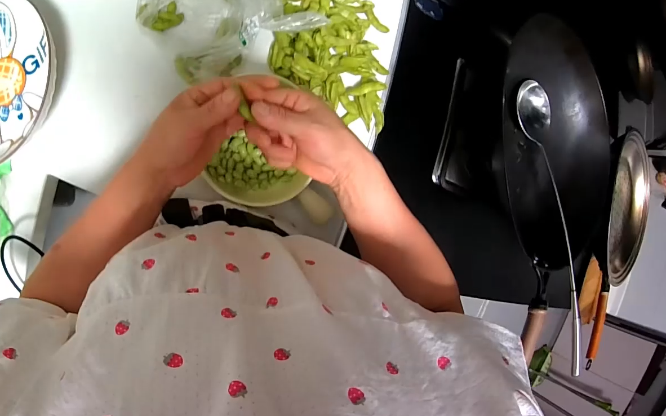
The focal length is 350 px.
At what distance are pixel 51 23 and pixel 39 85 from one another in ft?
0.294

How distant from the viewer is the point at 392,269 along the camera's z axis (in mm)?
332

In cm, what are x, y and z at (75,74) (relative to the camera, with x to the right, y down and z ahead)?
(-31.9, -16.2, 32.2)

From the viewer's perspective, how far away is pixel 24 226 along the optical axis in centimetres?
32.2

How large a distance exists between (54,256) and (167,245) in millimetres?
121

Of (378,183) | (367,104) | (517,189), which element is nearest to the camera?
(378,183)

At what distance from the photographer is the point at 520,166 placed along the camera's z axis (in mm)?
513

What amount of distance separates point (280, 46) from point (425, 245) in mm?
293

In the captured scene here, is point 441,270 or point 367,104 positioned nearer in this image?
point 441,270

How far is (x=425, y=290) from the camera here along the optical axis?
1.082ft

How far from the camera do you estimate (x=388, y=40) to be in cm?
47.9

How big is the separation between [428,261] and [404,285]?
0.106 feet

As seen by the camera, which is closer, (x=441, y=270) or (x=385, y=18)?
(x=441, y=270)

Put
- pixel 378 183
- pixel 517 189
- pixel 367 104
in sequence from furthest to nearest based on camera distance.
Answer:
1. pixel 517 189
2. pixel 367 104
3. pixel 378 183

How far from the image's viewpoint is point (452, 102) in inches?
20.80

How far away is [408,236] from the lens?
0.331 meters

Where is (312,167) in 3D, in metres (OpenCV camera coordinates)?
(-0.019, -0.037, 0.316)

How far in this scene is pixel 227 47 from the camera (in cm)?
35.9

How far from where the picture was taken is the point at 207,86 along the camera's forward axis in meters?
0.268

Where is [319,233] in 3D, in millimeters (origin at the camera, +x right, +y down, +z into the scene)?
(-17, 33, 464)

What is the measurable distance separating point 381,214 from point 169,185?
0.196m

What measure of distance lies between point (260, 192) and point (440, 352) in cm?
29.5
